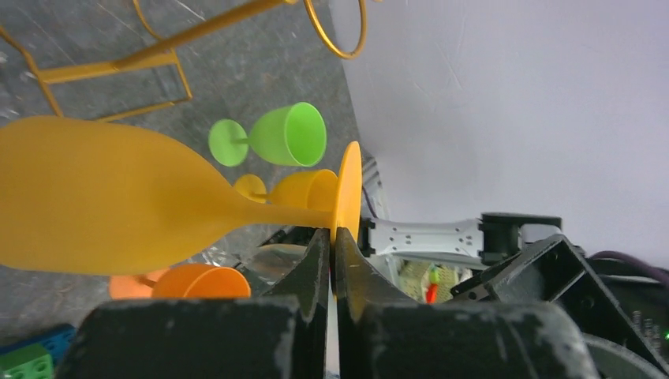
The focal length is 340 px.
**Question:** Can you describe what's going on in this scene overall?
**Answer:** A dark gripper is holding a yellow goblet close to the camera, above a grey surface with more brightly coloured goblets lying on their sides. A gold-coloured wire rack stands near the top, and toy-like bricks sit in the bottom left corner. On the right there is a plain pale wall, with robot-like hardware in front of it.

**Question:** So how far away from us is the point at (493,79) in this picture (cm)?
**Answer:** ~69.2 centimeters

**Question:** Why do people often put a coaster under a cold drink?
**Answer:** To protect the table from moisture

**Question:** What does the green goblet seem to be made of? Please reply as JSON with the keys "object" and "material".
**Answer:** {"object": "green goblet", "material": "plastic"}

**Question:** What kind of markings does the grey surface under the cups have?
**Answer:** Mottled patches and pale streaks

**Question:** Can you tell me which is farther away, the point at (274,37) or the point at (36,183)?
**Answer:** the point at (274,37)

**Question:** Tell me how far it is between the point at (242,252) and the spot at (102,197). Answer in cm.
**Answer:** ~44.9 centimeters

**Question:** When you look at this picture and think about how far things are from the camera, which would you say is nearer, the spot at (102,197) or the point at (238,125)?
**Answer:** the spot at (102,197)

